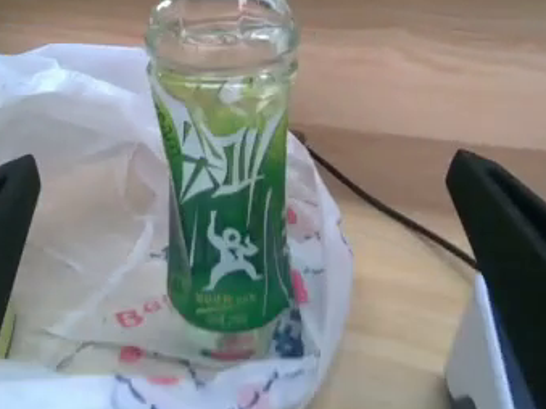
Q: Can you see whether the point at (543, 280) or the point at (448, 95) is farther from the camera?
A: The point at (448, 95).
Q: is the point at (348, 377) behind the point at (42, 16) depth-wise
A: No.
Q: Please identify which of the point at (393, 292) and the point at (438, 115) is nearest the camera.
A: The point at (393, 292).
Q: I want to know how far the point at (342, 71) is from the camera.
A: ~19.7 inches.
